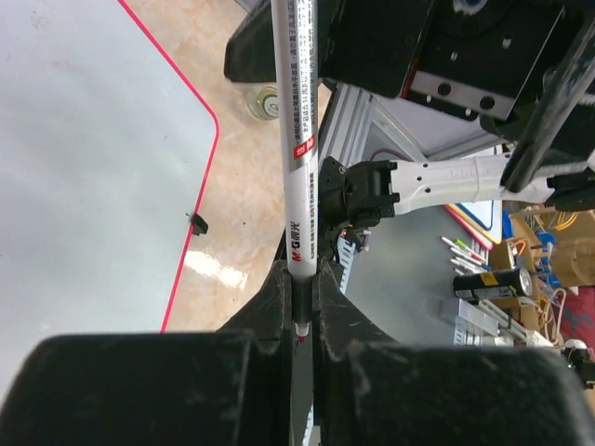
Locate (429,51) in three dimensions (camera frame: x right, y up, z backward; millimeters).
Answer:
(60, 81, -169)

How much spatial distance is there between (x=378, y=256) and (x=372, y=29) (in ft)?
1.838

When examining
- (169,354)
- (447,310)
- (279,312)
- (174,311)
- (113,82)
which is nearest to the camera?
(169,354)

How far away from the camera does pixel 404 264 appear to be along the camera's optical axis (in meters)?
0.740

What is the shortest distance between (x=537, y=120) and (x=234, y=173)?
1.536ft

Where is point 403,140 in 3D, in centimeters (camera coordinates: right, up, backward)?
(23.4, 19.1, -83.3)

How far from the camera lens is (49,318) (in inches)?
10.95

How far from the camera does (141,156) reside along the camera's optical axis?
0.369 metres

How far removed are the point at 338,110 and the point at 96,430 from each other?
0.725 meters

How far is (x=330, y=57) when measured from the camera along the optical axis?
17.9 centimetres

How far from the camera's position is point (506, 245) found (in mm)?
2532

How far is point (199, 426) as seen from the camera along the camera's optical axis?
3.1 centimetres

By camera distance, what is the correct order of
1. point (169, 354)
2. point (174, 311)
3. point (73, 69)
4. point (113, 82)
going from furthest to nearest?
1. point (174, 311)
2. point (113, 82)
3. point (73, 69)
4. point (169, 354)

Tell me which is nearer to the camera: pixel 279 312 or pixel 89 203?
pixel 279 312

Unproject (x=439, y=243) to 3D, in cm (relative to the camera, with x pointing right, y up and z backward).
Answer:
(31.6, -4.7, -83.5)

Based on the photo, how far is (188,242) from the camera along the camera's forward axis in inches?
17.37

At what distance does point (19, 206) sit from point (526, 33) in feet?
1.045

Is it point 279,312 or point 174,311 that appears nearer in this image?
point 279,312

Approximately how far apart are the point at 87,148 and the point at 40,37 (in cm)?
8.5

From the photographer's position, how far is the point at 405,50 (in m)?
0.164

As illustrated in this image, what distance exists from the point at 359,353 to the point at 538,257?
10.912 ft

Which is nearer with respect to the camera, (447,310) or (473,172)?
(473,172)

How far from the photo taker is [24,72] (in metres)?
0.258
